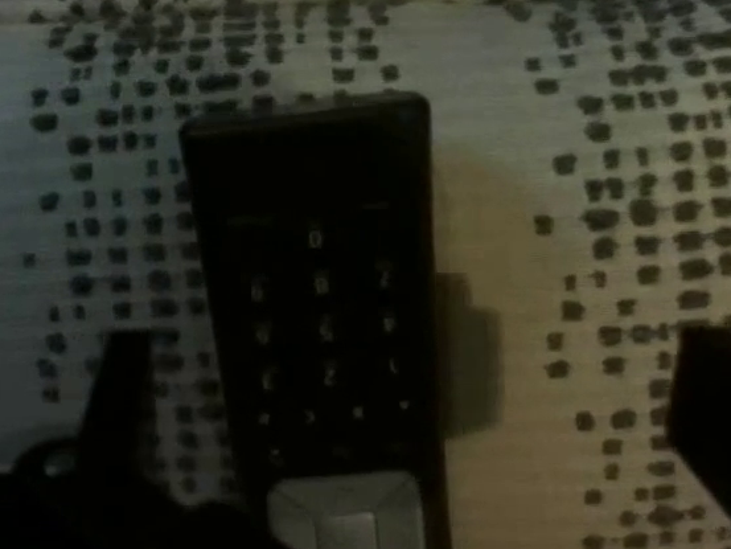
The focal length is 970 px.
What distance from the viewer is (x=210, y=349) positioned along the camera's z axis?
0.744 feet

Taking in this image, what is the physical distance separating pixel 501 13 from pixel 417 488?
4.56 inches

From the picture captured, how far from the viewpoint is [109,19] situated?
0.247 metres

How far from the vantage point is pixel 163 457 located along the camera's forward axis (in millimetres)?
237

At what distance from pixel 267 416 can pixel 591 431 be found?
72 millimetres

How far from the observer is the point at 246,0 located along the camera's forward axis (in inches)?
9.73

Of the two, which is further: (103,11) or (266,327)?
(103,11)

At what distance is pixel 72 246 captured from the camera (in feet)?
0.735

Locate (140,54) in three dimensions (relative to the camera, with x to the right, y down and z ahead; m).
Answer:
(-0.055, -0.054, 0.231)

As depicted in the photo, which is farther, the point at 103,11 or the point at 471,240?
the point at 103,11

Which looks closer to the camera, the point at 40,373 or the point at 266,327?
the point at 266,327

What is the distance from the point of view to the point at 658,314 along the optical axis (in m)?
0.220

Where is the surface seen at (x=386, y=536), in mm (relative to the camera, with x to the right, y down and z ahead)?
(4, 53, 199)

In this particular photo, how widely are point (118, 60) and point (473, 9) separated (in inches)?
3.48

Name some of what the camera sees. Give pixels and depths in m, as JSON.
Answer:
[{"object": "black remote", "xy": [317, 334], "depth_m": 0.195}]

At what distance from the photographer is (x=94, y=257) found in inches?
8.81

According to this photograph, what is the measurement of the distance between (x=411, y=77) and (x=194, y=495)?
0.114 meters

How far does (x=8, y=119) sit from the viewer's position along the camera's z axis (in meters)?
0.228
